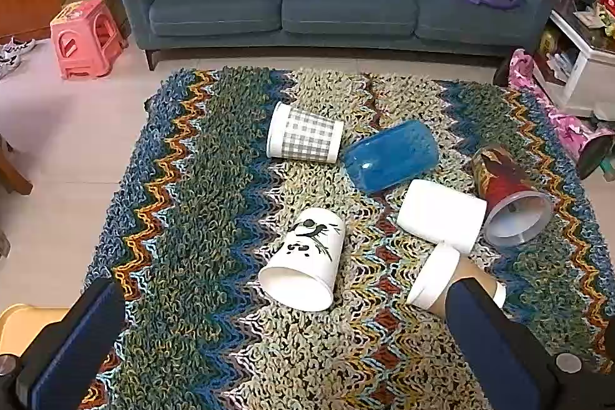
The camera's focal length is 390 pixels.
I'm wondering whether the blue cup at (391, 155) is less wide than 4.4 centimetres.

no

I'm wondering whether the checked cup at (304, 132) is less wide than 11 centimetres.

yes

I'm wondering whether the white panda cup at (304, 260) is less wide than 11 centimetres.

yes

Identify the one closer to the camera: the plain white cup at (441, 217) or the pink stool at (87, 39).

the plain white cup

Actual length of the white panda cup at (304, 260), please. Roughly is fine. Don't use digits.

ten centimetres

Could you estimate how far the white panda cup at (304, 260) is from the camera? Roughly is fine. Don't use digits.

thirty-two centimetres

Estimate the distance between the camera and the red patterned cup at (512, 196). Roughly is fine. Don't use digits.

thirty-five centimetres

